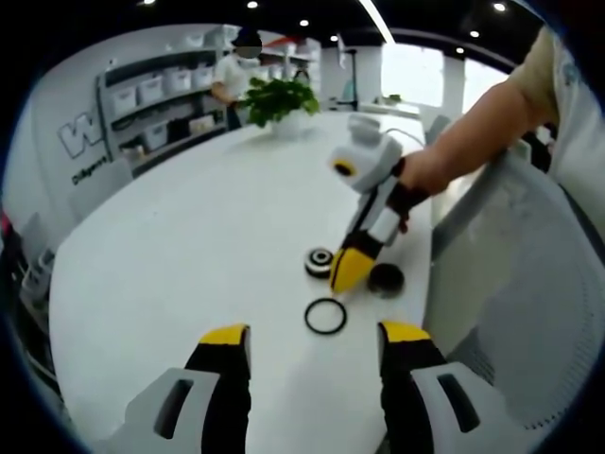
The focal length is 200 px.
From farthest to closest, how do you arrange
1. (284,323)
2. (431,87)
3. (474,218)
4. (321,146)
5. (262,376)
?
(431,87) > (321,146) > (474,218) > (284,323) > (262,376)

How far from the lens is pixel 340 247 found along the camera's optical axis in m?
0.24

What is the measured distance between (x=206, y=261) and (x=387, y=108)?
345.1 centimetres

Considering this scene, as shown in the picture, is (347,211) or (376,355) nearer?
(376,355)

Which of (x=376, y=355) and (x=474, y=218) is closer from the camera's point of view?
(x=376, y=355)

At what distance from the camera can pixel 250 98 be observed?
0.69 m

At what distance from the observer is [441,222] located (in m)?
0.29

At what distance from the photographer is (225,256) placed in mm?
282

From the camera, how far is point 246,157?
25.29 inches

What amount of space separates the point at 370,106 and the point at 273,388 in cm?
353.0

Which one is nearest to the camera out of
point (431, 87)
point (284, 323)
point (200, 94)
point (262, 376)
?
point (262, 376)

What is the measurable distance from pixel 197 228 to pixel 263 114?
24.39 inches

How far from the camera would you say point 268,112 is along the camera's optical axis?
0.71 m

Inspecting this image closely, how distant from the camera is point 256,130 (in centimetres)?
105.5

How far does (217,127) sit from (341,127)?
1916 mm

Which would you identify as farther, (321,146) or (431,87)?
(431,87)

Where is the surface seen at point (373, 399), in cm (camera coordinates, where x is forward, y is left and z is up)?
(13.0, -5.8, -15.2)

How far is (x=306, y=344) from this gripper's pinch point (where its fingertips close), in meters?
0.09

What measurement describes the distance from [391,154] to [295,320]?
0.21 metres

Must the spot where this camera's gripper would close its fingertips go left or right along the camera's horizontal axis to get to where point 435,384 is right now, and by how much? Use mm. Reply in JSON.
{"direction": "right", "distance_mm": 39}

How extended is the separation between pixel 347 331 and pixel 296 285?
84mm

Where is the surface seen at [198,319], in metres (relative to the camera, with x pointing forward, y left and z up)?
(0.201, 0.136, -0.105)

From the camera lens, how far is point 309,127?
1.00m

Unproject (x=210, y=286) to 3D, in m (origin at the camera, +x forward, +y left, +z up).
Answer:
(0.240, 0.134, -0.071)

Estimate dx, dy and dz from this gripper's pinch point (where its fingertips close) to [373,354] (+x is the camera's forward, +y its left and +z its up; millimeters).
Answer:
(51, -60, -62)

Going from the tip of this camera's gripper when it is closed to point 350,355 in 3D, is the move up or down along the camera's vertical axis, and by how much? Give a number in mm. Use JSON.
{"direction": "down", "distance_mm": 61}

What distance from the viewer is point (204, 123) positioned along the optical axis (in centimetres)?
197.6
